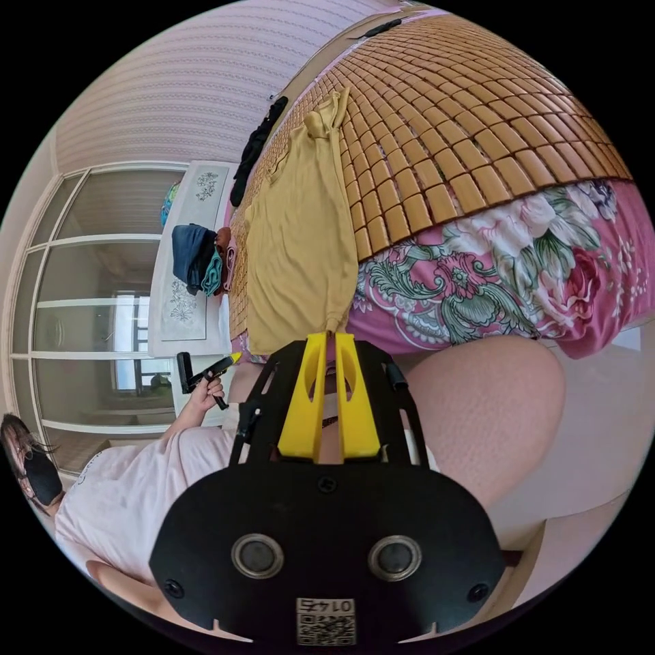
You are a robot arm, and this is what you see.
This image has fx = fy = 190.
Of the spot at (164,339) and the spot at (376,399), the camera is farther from the spot at (164,339).
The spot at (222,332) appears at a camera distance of 41.7 inches.
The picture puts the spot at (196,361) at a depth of 48.4 inches.
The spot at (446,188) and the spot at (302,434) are 8.6 inches apart.
